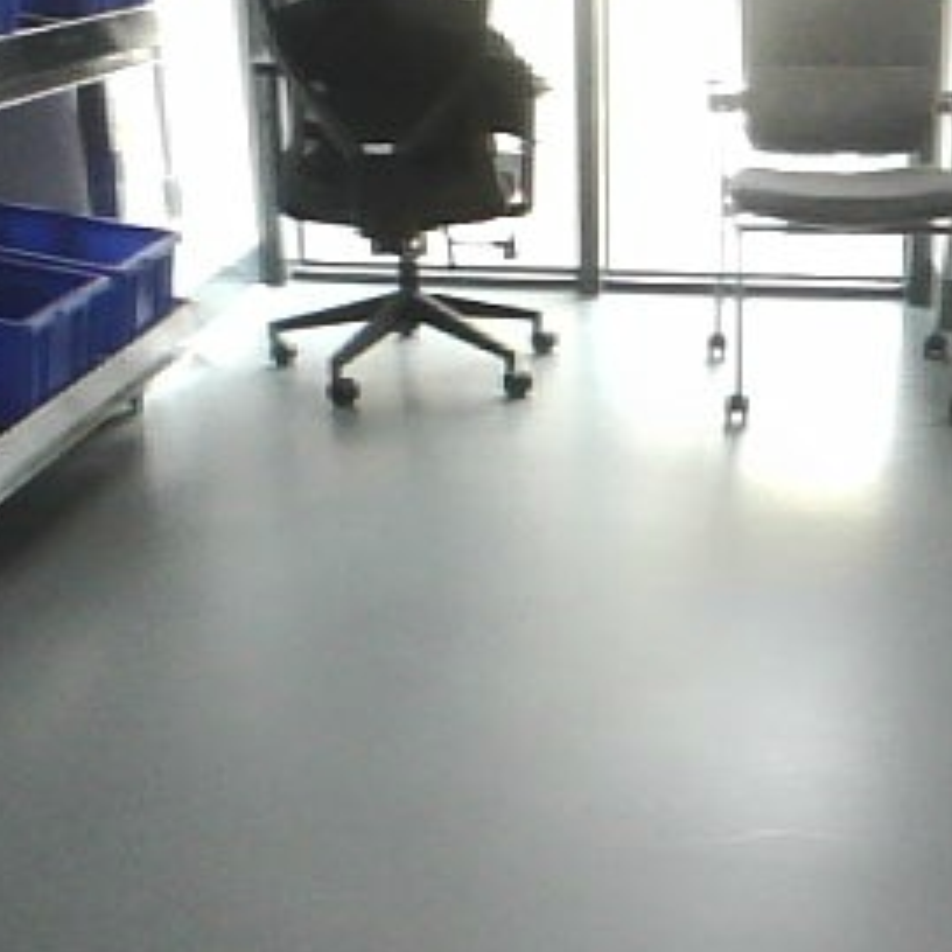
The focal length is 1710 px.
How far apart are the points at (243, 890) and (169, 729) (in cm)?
41.6
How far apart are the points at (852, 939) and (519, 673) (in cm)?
70.7
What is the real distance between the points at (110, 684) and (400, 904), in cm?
71.8
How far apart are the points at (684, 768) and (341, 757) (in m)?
0.414
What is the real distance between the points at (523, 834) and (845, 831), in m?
0.362
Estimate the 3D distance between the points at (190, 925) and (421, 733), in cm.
48.0
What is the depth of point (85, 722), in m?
2.190
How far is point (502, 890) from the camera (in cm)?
183.8
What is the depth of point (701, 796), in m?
2.018
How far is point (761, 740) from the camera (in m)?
2.106
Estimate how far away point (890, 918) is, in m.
1.752
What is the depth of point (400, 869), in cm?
184.9
